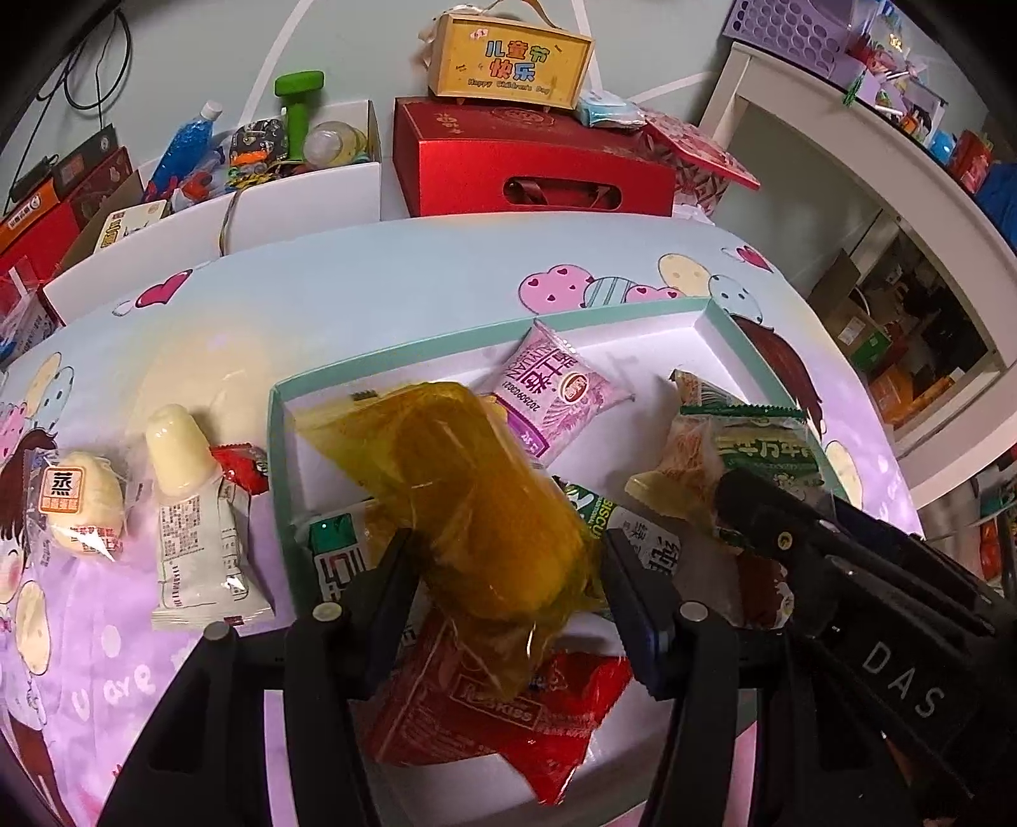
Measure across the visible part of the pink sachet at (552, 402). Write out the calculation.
True size ≈ 4.8 cm
Edge pixels: (504, 363), (584, 428)
Size in pixels = √((584 - 504)² + (428 - 363)²) = 103 px
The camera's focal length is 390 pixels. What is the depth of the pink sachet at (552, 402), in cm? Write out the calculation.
Distance = focal length · true size / size in pixels = 390 · 4.8 / 103 = 18.2 cm
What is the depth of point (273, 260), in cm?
24.6
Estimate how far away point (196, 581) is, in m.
0.122
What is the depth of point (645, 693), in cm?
14.5
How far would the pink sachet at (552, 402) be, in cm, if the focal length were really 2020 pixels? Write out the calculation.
Distance = focal length · true size / size in pixels = 2020 · 4.8 / 103 = 94.1 cm
